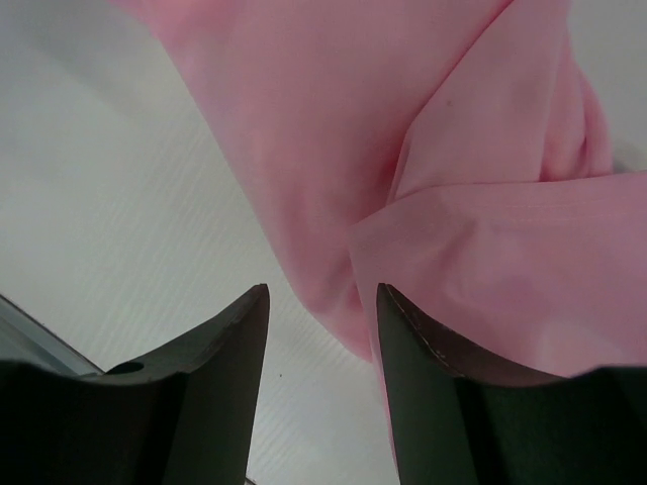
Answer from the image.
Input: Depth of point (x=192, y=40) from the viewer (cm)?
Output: Looks like 19.2 cm.
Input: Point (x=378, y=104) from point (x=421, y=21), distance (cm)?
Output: It comes to 3.9 cm.
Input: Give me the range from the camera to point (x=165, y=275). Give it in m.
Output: Looks like 0.238 m.
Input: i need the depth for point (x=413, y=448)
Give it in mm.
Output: Point (x=413, y=448) sits about 90 mm away.
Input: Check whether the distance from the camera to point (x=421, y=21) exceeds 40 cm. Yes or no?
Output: No
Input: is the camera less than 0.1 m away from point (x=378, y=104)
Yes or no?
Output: No
